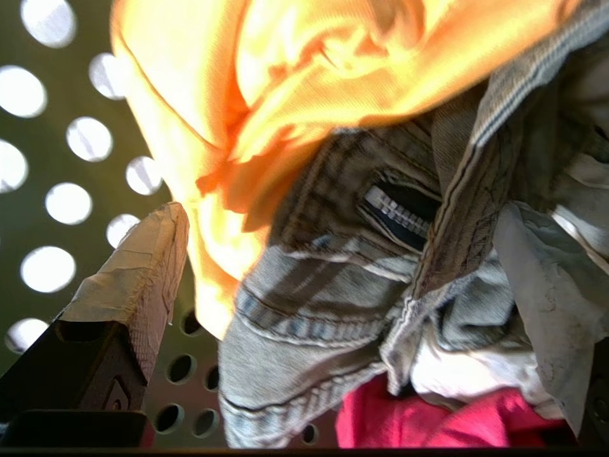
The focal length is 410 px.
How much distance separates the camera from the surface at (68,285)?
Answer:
~159 millimeters
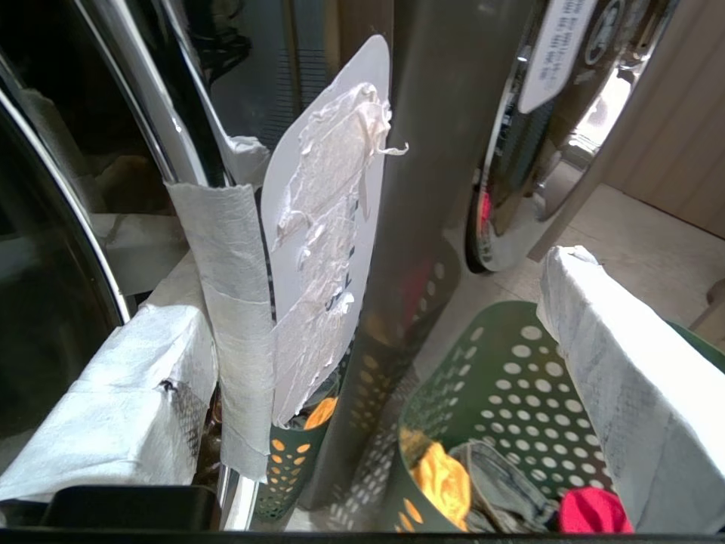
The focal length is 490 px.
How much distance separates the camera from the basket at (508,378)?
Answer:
~529 millimeters
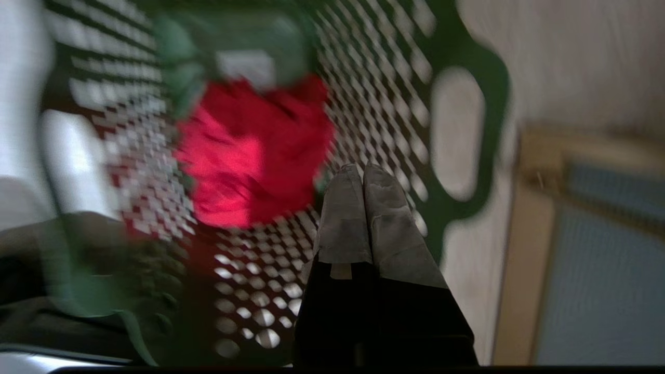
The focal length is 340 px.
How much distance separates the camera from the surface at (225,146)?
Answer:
~439 millimeters
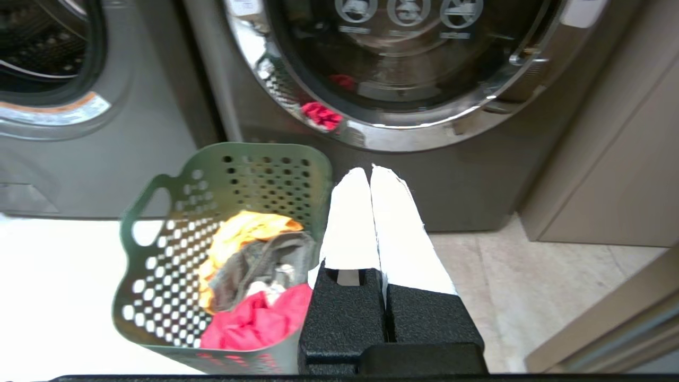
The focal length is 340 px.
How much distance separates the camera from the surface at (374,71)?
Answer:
~552 millimeters
